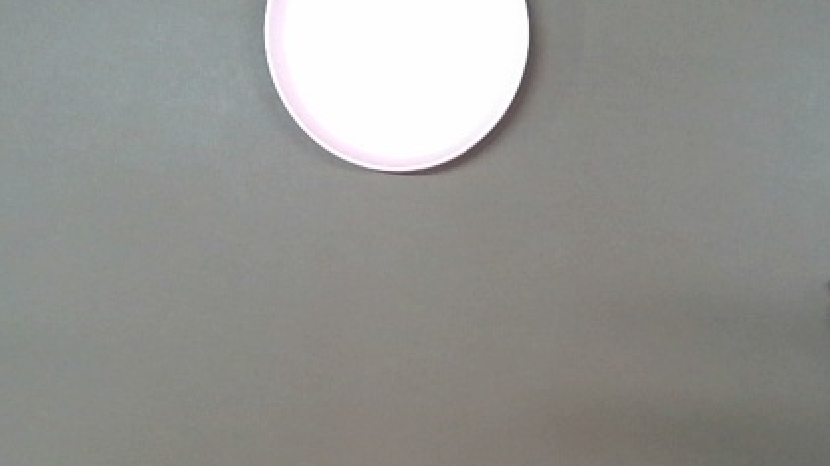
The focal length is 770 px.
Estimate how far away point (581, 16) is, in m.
0.59
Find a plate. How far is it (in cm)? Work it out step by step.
Location: (399, 8)
Edges: (266, 32), (527, 32)
Size in the image = 527 - 266 = 261 px
Physical size ≈ 19.7 cm
Distance from the camera = focal length · physical size / size in the image = 770 · 19.7 / 261 = 58.1 cm
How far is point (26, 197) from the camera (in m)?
0.63
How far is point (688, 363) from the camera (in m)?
0.63
